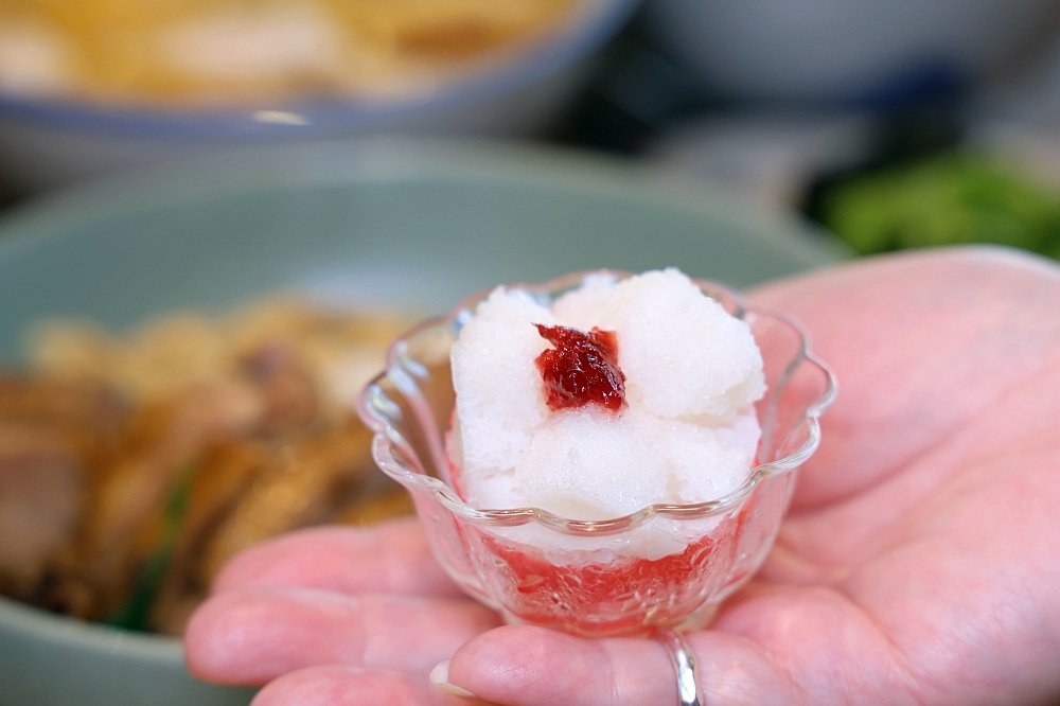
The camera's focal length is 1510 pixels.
The distance separating the clear glass dessert cup @ 601,552 and the point at 1048,598 is roughly 0.070 m.
The segment joining the dessert in glass bowl @ 599,445 and the silver ring @ 682,667 has a length of 0.036 m.
The depth of the point at 1048,598 is 0.232 m.
Of the silver ring @ 682,667 and the point at 30,457, the camera is closer to the silver ring @ 682,667.
In the real scene, the point at 970,543 and the point at 30,457 are separated by 0.198 m, point to point.
From the viewpoint of this photo, the clear glass dessert cup @ 601,552 is 0.227 m away.
The point at 926,296 sits deeper in the scene than the dessert in glass bowl @ 599,445, by 0.068 m.
The distance from the camera to the point at 970,543 is 0.242 m.
